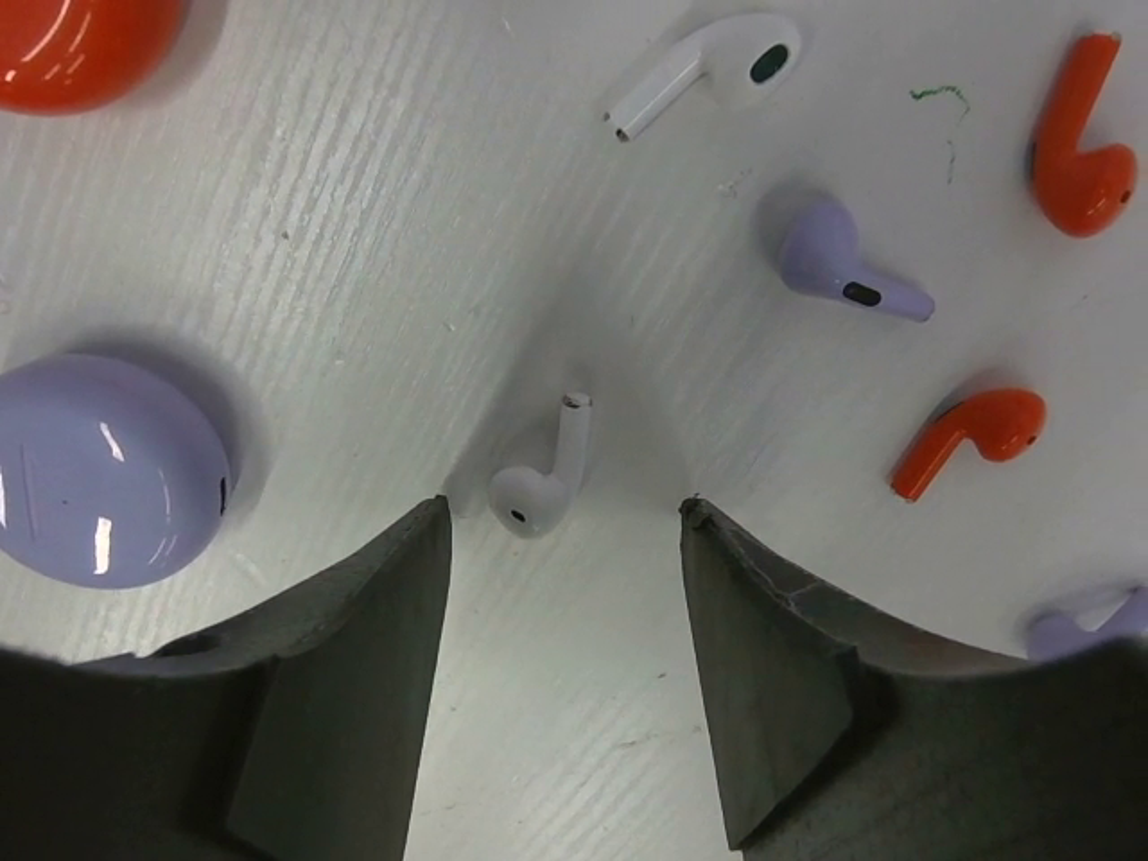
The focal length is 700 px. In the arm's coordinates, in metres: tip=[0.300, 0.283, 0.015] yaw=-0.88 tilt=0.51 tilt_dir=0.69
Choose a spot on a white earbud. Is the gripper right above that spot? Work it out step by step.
White earbud: at (747, 52)
Where the gripper would land: (565, 511)
Error right in the picture ≈ 0.029 m
Error up in the picture ≈ 0.087 m
Picture right, in the arm's axes = (cos(yaw), sin(yaw)) = (cos(-0.88), sin(-0.88)) = (0.637, -0.771)
Picture up, in the arm's axes = (-sin(yaw), cos(yaw)) = (0.771, 0.637)
Move = error right × picture right + error up × picture up = 0.029 × (0.637, -0.771) + 0.087 × (0.771, 0.637) = (0.086, 0.033) m
Target = tip + move = (0.300, 0.283) + (0.086, 0.033) = (0.386, 0.316) m
Distance to move = √(0.086² + 0.033²) = 0.092 m
Lined up (within 0.02 m)? 0.092 ≥ 0.02, so no
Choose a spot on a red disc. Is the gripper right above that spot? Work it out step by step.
Red disc: at (74, 54)
Where the gripper would land: (565, 511)
Error right in the picture ≈ -0.073 m
Error up in the picture ≈ 0.085 m
Picture right, in the arm's axes = (cos(yaw), sin(yaw)) = (cos(-0.88), sin(-0.88)) = (0.637, -0.771)
Picture up, in the arm's axes = (-sin(yaw), cos(yaw)) = (0.771, 0.637)
Move = error right × picture right + error up × picture up = -0.073 × (0.637, -0.771) + 0.085 × (0.771, 0.637) = (0.019, 0.110) m
Target = tip + move = (0.300, 0.283) + (0.019, 0.110) = (0.319, 0.393) m
Distance to move = √(0.019² + 0.110²) = 0.112 m
Lined up (within 0.02 m)? 0.112 ≥ 0.02, so no
